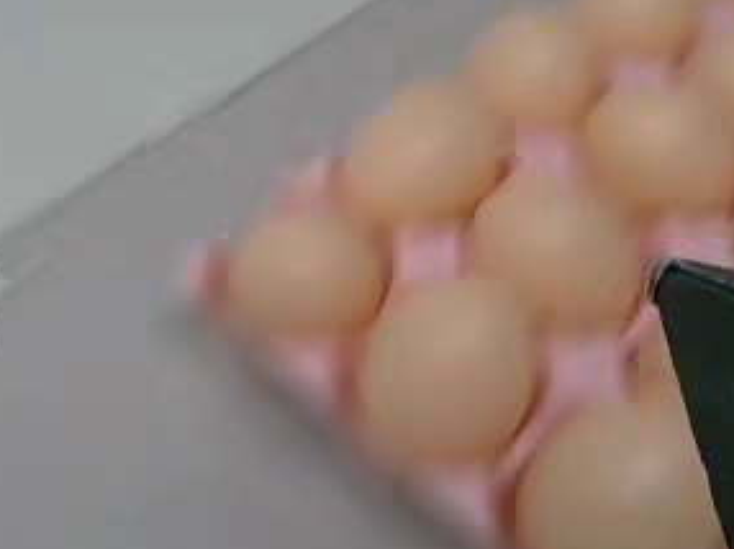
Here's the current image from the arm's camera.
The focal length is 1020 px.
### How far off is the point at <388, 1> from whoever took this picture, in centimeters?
about 35.9 cm

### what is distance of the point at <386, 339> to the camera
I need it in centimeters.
about 21.0 cm

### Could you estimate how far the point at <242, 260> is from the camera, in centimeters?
about 22.5 cm

